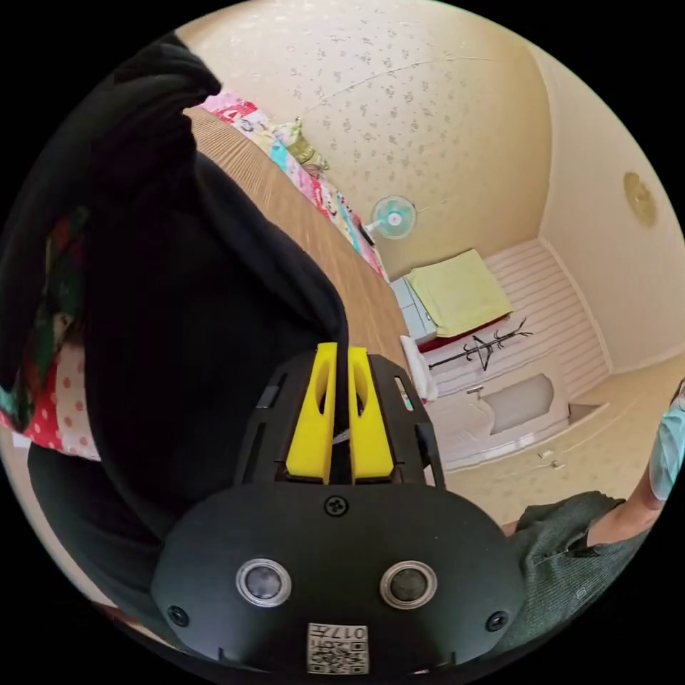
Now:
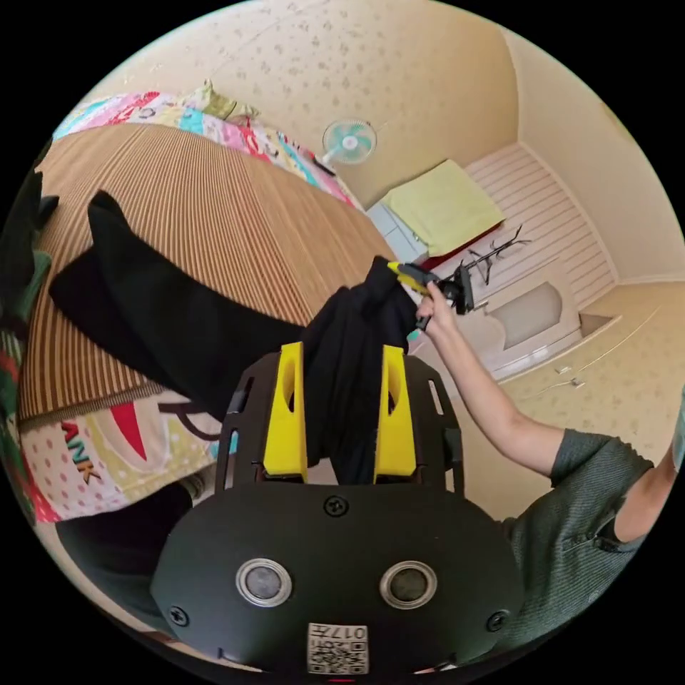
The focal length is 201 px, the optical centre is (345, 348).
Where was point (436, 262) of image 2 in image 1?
[441, 342]
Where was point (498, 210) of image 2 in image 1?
[507, 302]
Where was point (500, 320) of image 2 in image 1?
[491, 405]
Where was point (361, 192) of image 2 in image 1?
[390, 265]
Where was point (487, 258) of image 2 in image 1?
[489, 346]
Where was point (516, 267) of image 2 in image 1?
[515, 358]
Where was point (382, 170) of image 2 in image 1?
[412, 249]
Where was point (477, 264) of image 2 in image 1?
[479, 350]
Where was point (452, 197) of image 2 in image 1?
[468, 285]
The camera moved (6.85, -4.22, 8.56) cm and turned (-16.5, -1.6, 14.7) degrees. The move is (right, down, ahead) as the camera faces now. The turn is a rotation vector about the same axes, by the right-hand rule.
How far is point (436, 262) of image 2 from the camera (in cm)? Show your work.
Same point in image 1: (441, 342)
Lens distortion: too large to triangulate
Estimated depth ≈ 214.1 cm
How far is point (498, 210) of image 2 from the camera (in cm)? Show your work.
Same point in image 1: (507, 302)
Lens distortion: too large to triangulate
Estimated depth ≈ 150.3 cm
